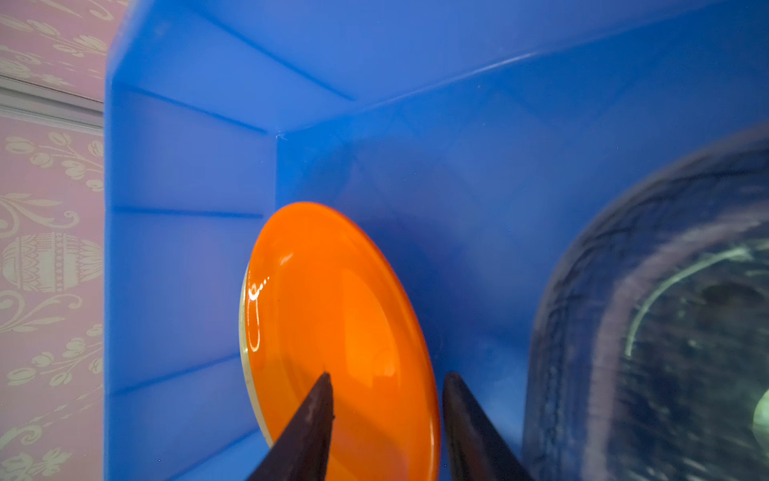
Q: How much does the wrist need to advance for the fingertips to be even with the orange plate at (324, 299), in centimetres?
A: ~6.0 cm.
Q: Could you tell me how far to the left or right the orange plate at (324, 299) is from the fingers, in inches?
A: Left by 1.4 in.
